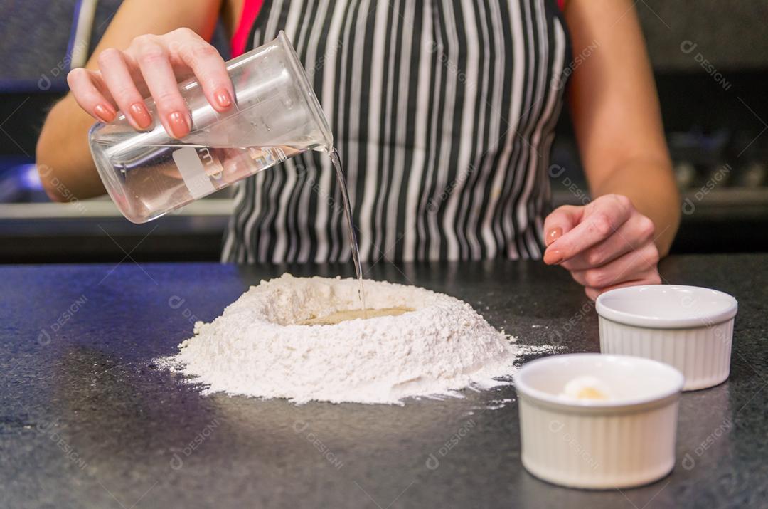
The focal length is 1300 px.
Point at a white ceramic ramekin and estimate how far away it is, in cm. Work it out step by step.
Position in the image: (599, 424)
Opposite edges: (520, 420), (675, 423)
Apparent size = √((675 - 520)² + (423 - 420)²) = 155 px
Real size ≈ 7.9 cm
Distance = focal length × real size / apparent size = 1300 × 7.9 / 155 = 66.3 cm
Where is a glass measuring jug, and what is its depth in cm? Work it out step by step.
Position in the image: (212, 137)
Opposite edges: (107, 188), (312, 90)
Apparent size = √((312 - 107)² + (188 - 90)²) = 227 px
Real size ≈ 15.0 cm
Distance = focal length × real size / apparent size = 1300 × 15.0 / 227 = 85.9 cm
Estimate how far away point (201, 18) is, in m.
1.150
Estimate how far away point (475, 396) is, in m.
0.790
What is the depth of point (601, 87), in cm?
118.3
